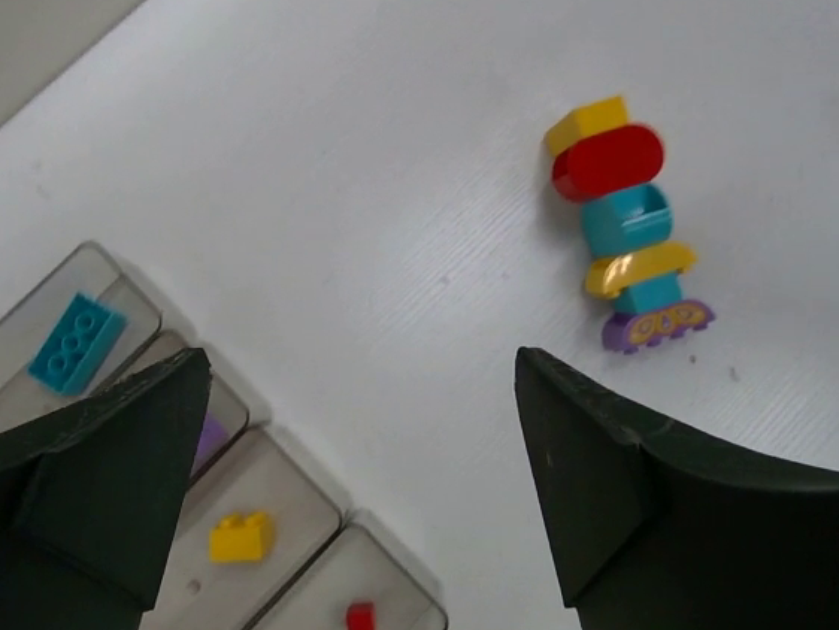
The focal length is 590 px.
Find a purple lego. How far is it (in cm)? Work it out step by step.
Location: (626, 332)
Edge pixels: (602, 337), (713, 316)
Size in pixels = √((713 - 602)² + (337 - 316)²) = 113 px
Actual size ≈ 6.7 cm
Depth = focal length · actual size / size in pixels = 590 · 6.7 / 113 = 35.0 cm
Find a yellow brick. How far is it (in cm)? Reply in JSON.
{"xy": [606, 115], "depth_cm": 36.0}
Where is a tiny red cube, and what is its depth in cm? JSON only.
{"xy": [362, 620], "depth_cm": 35.0}
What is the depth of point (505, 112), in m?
0.430
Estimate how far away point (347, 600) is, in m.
0.371
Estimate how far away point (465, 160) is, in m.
0.425
